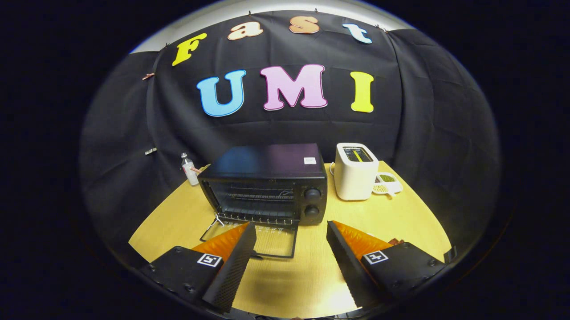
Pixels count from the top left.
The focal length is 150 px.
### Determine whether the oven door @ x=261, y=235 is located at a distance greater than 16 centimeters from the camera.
Yes.

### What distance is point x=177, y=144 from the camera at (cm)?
I'd estimate 75.0 centimeters.

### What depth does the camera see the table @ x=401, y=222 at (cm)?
Close to 32.5 centimeters.

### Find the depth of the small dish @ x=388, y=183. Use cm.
Somewhere near 50.1 centimeters.

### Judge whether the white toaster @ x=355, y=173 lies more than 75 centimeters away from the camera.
No.

